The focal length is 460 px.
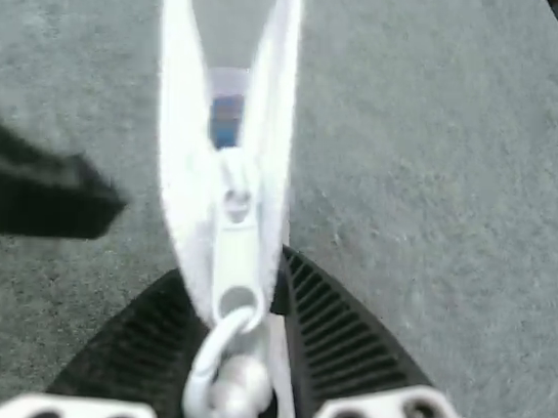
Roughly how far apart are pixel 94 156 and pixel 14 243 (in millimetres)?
67

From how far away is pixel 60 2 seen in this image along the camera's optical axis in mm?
298

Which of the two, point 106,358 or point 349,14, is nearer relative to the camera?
point 106,358

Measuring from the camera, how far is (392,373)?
8.8cm

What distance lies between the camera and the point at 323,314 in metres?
0.105

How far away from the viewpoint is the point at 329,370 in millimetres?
89

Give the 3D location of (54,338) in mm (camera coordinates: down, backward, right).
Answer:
(73, -264, -126)

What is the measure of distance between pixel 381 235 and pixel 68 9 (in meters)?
0.256

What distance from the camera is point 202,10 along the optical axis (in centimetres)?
32.1

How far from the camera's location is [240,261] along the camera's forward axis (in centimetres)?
10.8

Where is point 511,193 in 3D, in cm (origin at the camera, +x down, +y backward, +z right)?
(-1.2, -36.3, 18.0)

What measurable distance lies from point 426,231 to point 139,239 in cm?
19.9

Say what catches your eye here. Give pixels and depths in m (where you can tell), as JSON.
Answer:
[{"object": "pouch", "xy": [228, 81]}, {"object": "zipper slider", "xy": [233, 256], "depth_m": 0.108}]

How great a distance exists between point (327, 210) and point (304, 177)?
0.027 meters

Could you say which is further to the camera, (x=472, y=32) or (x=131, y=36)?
(x=472, y=32)

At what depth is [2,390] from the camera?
25.2 cm

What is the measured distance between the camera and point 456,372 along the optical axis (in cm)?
32.4

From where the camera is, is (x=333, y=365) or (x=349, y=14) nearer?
(x=333, y=365)
